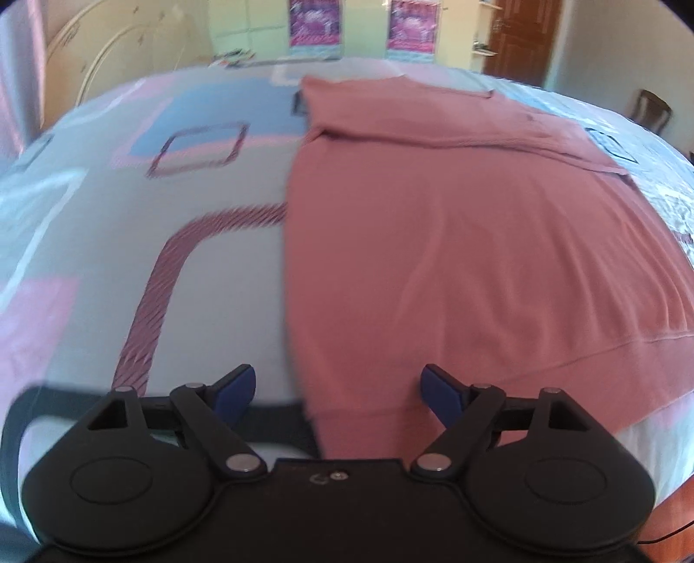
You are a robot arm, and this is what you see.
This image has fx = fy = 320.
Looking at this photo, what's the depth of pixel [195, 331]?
About 171 mm.
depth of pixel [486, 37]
About 2167 mm.
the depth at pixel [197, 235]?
About 220 mm.
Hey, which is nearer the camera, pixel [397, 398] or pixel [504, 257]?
Pixel [397, 398].
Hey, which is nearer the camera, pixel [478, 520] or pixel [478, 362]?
Pixel [478, 520].
